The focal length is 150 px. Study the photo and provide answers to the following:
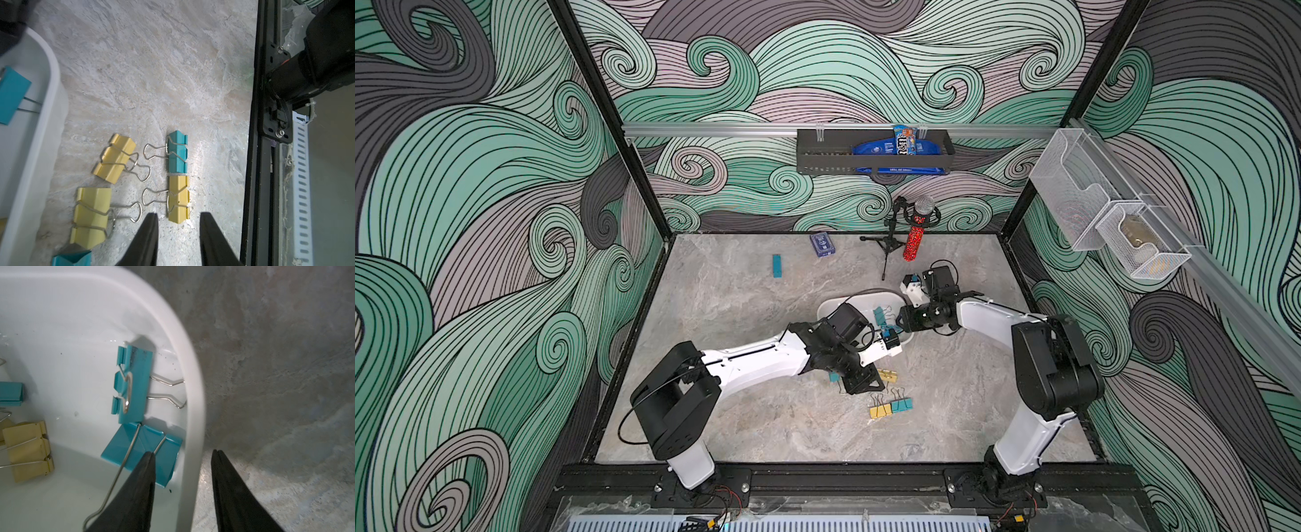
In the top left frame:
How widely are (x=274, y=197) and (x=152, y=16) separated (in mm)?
344

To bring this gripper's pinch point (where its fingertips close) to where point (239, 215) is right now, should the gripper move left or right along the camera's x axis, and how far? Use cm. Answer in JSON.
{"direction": "right", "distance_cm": 9.0}

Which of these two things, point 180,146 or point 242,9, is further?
point 242,9

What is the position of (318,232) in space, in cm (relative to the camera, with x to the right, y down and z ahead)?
(23.9, 15.9, 24.7)

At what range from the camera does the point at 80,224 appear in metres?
0.148

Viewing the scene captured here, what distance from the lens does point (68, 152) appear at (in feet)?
0.563

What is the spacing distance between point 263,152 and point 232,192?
9.1cm

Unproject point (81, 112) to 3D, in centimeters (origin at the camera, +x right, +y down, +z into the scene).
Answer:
(-11.8, -2.4, 18.6)

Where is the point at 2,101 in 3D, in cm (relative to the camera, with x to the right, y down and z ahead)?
(-17.4, -3.0, 15.0)

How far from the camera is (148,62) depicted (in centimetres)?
23.1

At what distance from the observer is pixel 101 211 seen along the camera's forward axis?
0.151 m

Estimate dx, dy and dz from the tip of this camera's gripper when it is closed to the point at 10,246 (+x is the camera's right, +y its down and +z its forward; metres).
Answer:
(-0.108, 0.017, 0.001)

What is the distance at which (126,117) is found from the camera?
0.659 feet

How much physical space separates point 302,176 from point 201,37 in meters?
0.299

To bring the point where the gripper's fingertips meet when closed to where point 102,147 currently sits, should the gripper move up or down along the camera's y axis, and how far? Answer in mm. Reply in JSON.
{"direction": "up", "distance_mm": 35}

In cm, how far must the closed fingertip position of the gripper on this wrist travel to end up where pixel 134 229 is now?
10.7

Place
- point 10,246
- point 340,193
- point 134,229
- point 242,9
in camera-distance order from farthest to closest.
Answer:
point 242,9
point 340,193
point 134,229
point 10,246

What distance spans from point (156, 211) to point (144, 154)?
0.223 ft

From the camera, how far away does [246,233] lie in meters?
0.214

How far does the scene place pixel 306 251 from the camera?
0.755 ft

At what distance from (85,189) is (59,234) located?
0.048 metres

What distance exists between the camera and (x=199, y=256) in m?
0.186

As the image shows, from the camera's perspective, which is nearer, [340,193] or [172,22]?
[172,22]

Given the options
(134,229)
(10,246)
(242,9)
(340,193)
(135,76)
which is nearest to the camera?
(10,246)

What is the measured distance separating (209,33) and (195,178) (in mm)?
251

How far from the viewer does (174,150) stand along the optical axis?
193 millimetres

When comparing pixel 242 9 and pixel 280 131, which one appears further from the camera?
pixel 242 9
